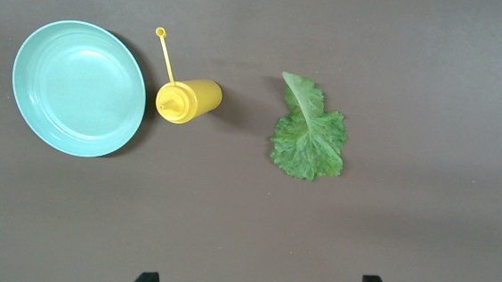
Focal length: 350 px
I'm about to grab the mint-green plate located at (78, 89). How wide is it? 20.2 cm
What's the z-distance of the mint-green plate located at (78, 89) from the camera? 52.4 cm
